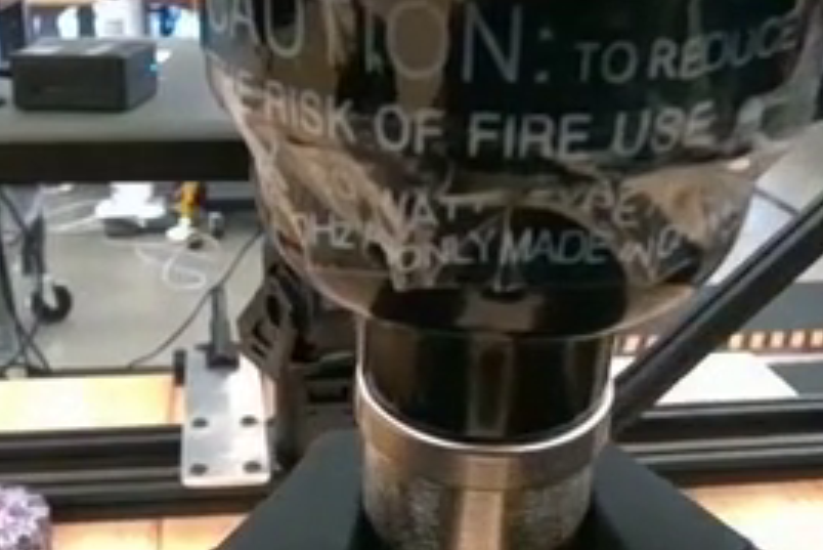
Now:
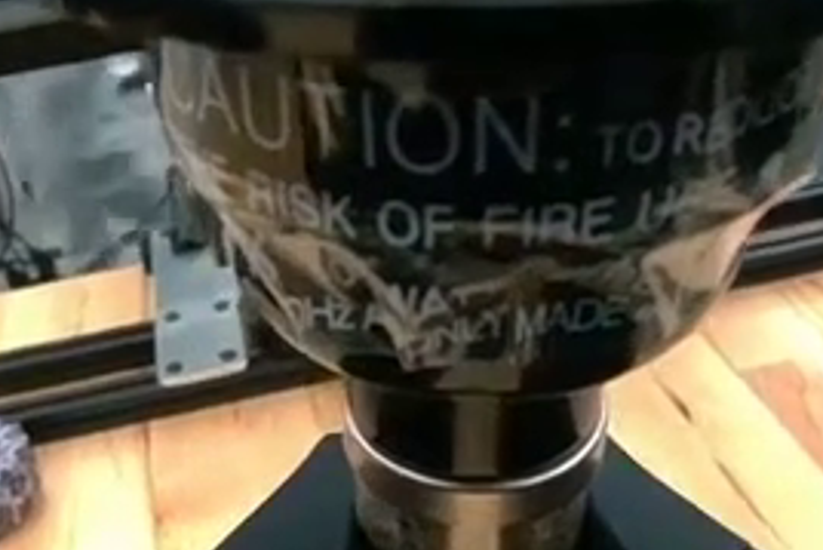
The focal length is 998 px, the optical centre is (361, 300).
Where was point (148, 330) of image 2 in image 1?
[175, 432]
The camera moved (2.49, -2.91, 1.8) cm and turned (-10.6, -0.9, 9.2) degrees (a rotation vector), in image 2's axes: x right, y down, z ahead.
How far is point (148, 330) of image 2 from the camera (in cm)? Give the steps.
In image 1: (175, 432)
Lens distortion: small
Without the rotation = (175, 432) rotated by (10.6, 0.9, -9.2) degrees = (201, 274)
Disparity in y = 274 − 330 = -56 px
Pixels from centre = 274 − 300 = -26 px
Depth = (focal length × move down − pixels from centre × move ahead) / disparity = (998 × (-2.91) − (-26) × 1.8) / (-56) = (-2904.18 − (-46.8)) / (-56) = -2857.38 / (-56) = 51.0 cm
